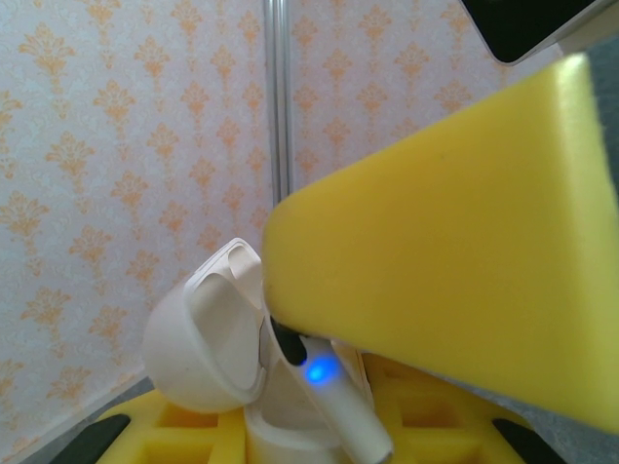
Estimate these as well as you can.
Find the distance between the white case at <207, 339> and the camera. Roughly 5.8 centimetres.
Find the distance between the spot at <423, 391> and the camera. Roughly 7.0 centimetres.
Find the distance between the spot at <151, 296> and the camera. Roughly 62.5 centimetres.
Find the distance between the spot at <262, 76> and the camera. Roughly 75.5 centimetres.
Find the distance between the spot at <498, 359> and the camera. Roughly 3.6 centimetres.
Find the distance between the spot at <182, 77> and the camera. Roughly 60.2 centimetres.
